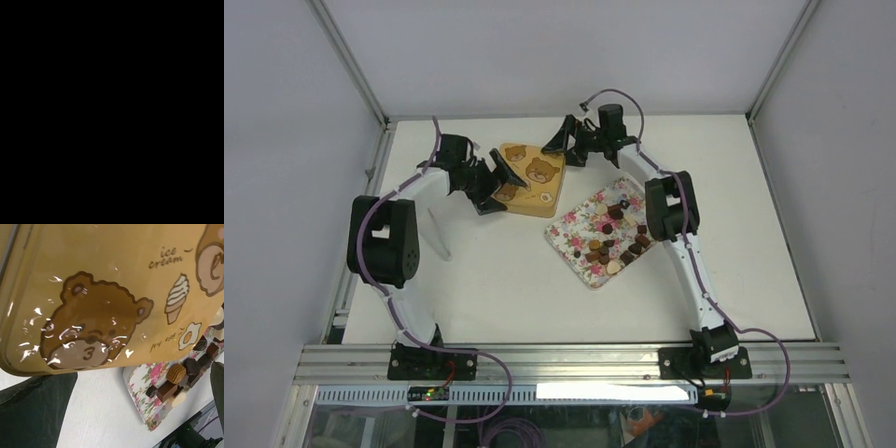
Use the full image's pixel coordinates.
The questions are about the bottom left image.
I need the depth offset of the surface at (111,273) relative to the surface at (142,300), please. -2.3 cm
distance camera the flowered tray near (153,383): 34.9 cm
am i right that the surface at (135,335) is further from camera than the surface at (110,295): yes
